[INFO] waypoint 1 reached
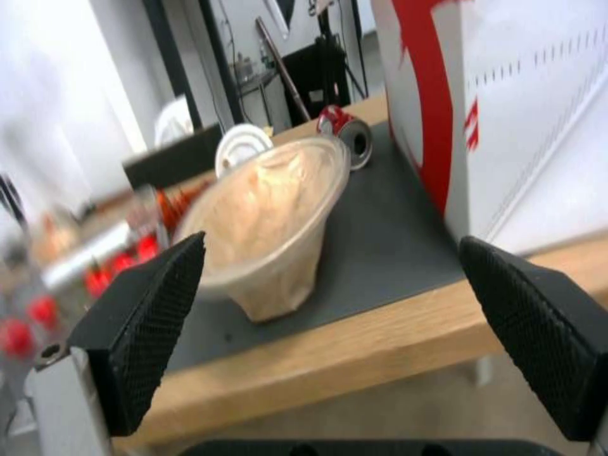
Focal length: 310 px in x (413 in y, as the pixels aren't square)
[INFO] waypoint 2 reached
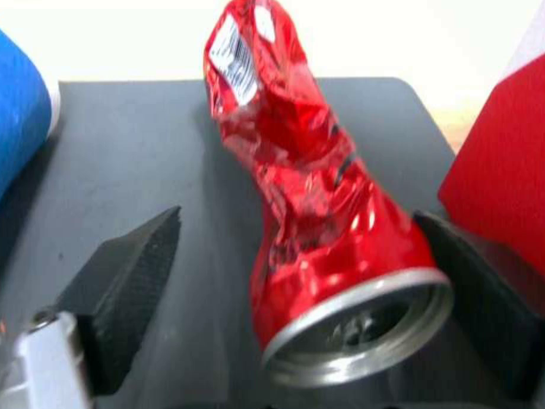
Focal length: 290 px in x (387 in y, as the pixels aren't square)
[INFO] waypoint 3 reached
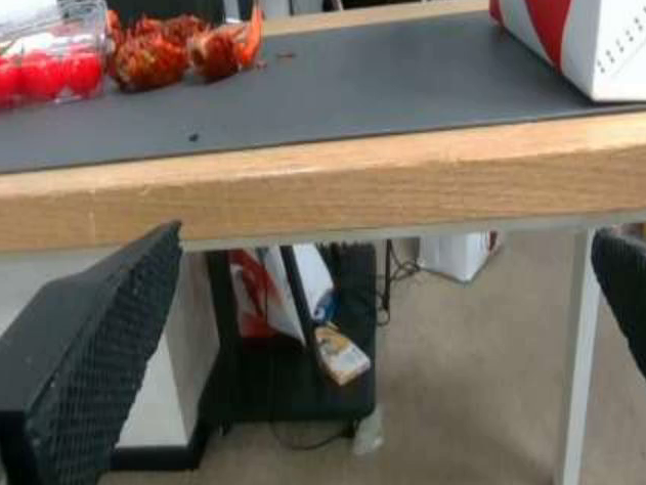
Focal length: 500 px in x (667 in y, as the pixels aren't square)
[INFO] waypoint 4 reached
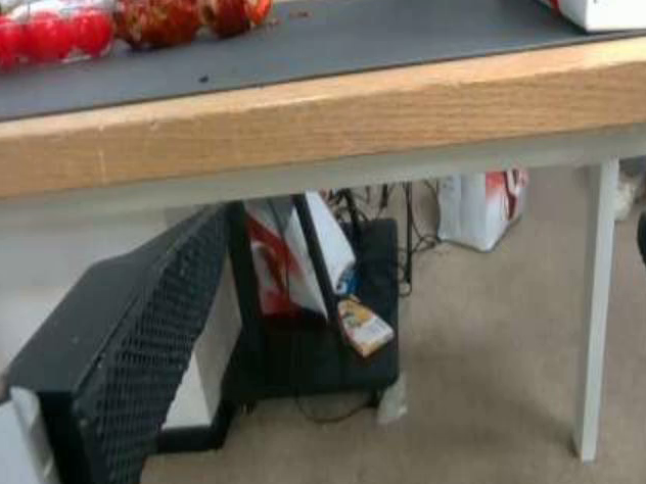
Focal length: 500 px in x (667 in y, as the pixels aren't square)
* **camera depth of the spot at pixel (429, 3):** 0.405 metres
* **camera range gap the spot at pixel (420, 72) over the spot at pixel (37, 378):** 0.134 metres
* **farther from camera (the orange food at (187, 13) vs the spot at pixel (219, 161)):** The orange food at (187, 13)
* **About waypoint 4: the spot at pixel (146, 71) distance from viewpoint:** 0.318 metres
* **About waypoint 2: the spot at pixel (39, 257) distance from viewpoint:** 0.121 metres
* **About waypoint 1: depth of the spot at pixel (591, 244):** 0.188 metres
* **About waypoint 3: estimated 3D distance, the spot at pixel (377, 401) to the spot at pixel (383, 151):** 1.134 metres
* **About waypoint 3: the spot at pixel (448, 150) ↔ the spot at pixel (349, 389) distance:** 1.063 metres
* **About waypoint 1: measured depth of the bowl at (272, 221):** 0.329 metres
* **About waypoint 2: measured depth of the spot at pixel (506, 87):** 0.104 metres
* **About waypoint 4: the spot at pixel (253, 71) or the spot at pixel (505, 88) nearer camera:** The spot at pixel (505, 88)
